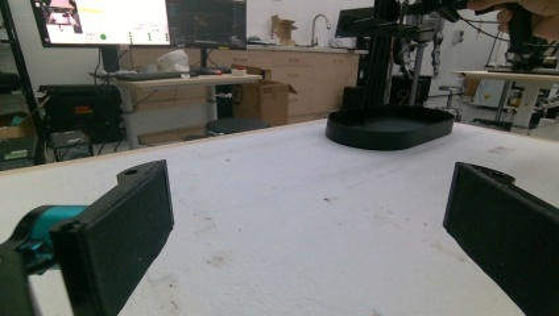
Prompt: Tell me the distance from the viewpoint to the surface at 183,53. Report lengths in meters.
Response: Around 1.772 meters

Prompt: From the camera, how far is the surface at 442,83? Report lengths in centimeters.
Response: Around 401.5 centimeters

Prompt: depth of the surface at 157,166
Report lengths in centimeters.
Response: Around 8.6 centimeters

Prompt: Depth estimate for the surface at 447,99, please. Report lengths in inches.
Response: Around 148.3 inches

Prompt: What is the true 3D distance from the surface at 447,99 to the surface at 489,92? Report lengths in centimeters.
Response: Around 46.0 centimeters

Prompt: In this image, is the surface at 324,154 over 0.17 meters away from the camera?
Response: Yes

